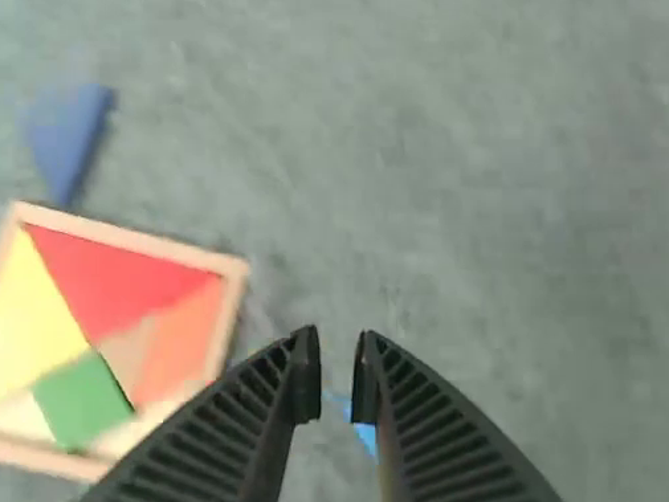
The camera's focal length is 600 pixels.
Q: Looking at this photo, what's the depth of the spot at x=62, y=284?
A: 29 cm
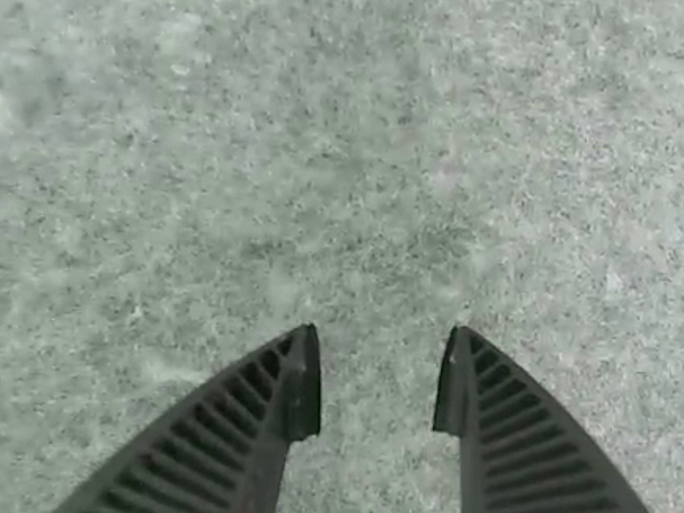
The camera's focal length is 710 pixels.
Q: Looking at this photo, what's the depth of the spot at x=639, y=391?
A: 20 cm
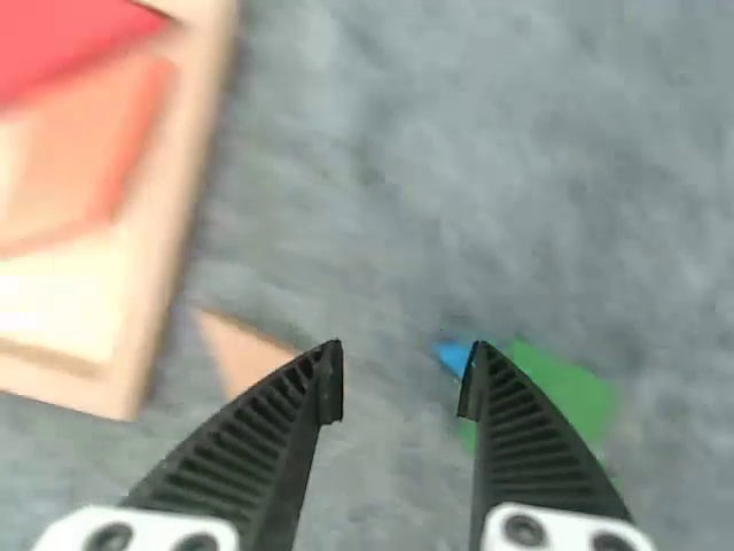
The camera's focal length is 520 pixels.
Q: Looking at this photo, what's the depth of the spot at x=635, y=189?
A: 16 cm
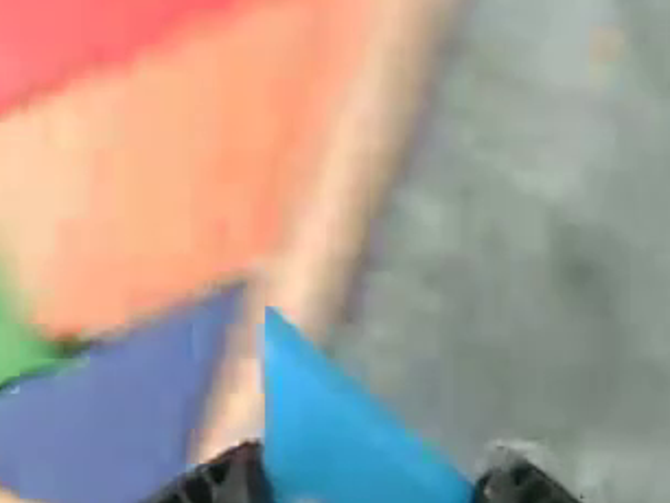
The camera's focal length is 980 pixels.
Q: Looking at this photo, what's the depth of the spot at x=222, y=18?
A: 15 cm
